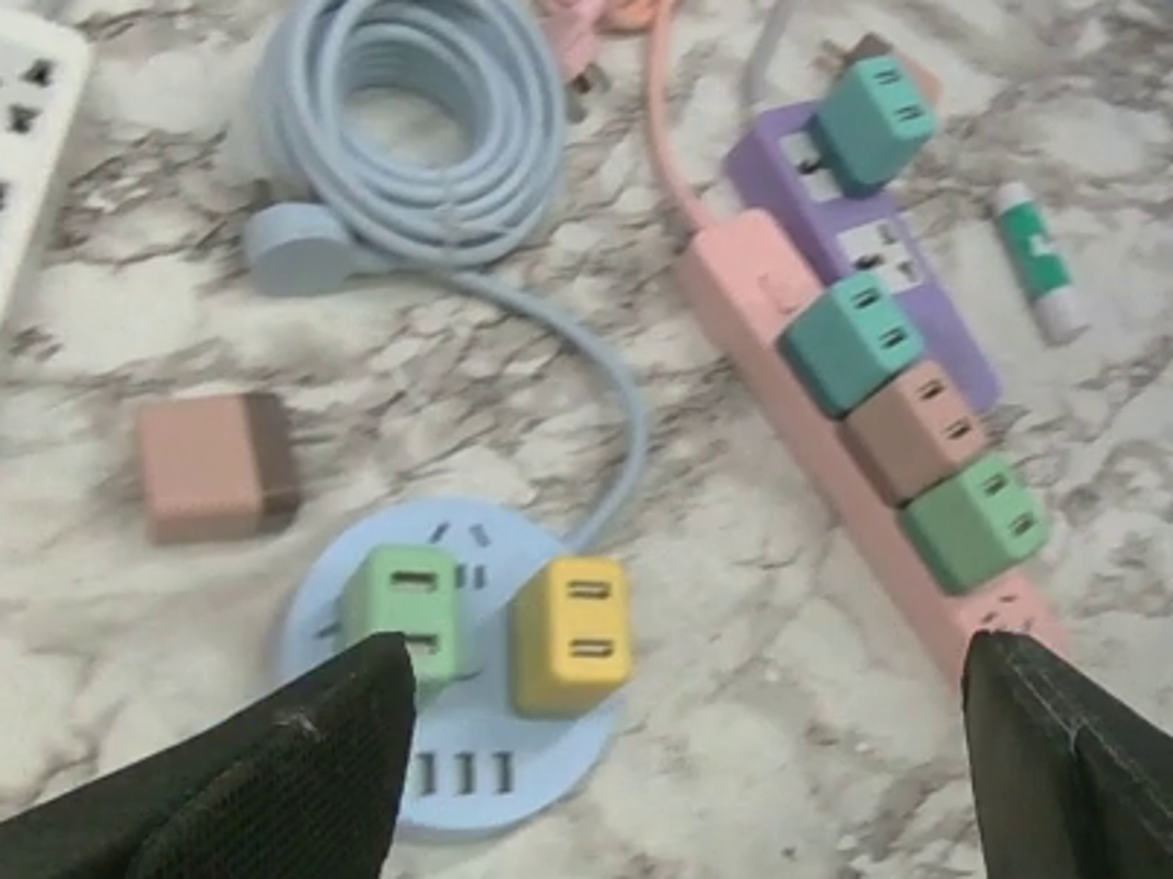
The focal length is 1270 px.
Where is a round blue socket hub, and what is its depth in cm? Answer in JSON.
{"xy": [505, 761], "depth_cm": 39.2}
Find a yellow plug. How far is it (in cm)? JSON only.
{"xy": [571, 638], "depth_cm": 36.9}
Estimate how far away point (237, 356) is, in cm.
42.9
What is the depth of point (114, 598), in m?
0.384
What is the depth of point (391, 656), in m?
0.137
